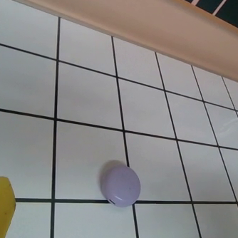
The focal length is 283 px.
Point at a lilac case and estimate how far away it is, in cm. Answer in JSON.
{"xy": [120, 184], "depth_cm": 33.1}
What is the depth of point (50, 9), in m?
0.47
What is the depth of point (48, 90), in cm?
37.4
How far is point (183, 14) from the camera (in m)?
0.55
